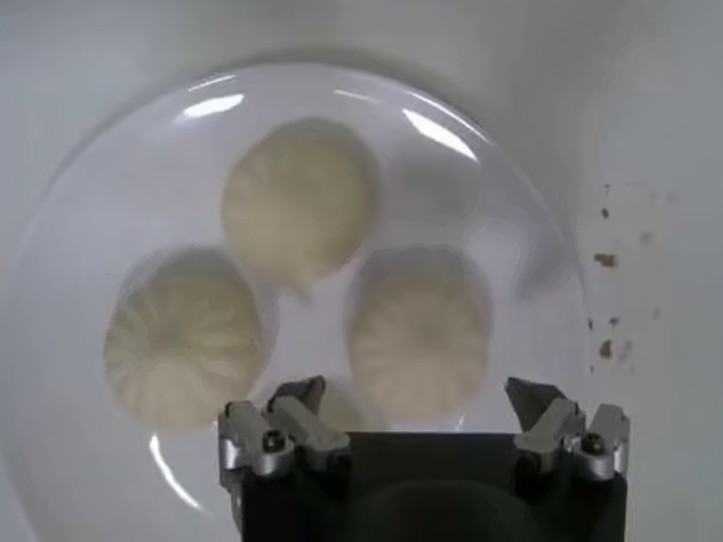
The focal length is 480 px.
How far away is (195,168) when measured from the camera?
0.26m

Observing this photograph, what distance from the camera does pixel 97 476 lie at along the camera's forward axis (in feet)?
0.87

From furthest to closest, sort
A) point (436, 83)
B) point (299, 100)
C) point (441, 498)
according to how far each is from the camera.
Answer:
1. point (436, 83)
2. point (299, 100)
3. point (441, 498)

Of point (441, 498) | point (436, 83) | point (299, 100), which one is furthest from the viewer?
point (436, 83)

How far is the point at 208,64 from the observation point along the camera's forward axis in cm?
27.9

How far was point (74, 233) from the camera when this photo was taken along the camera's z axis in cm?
25.6

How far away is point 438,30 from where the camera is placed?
0.28 meters

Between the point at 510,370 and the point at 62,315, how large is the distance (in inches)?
9.54

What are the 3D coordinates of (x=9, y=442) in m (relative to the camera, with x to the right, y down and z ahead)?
(-0.180, 0.088, 0.259)

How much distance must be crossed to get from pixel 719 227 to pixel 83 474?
0.40 m

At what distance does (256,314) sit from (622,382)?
0.22 m

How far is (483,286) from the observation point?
27.3 centimetres

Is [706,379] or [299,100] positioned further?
[706,379]

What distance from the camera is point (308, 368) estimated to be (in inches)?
10.76

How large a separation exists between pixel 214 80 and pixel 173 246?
0.294ft

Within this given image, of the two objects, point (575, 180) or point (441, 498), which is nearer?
point (441, 498)

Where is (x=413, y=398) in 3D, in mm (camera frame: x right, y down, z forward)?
(29, 72, 270)

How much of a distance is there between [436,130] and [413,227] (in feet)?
0.18

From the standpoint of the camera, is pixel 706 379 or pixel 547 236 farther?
pixel 706 379

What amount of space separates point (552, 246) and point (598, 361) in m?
0.08

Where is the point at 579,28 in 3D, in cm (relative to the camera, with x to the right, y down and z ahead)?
(13.4, -14.9, 28.7)

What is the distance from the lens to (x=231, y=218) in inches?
10.43

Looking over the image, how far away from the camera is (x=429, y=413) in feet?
0.89
